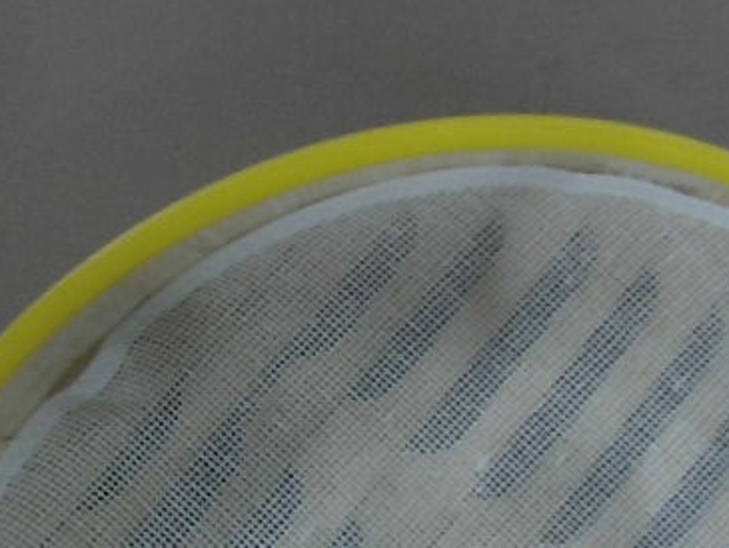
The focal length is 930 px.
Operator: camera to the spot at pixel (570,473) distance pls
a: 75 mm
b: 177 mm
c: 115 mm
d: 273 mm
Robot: b
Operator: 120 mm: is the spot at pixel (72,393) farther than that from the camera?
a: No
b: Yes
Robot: b
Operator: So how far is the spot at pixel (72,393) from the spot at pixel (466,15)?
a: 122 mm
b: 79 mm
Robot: a
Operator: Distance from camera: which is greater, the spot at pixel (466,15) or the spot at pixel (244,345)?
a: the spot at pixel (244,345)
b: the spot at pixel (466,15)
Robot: b
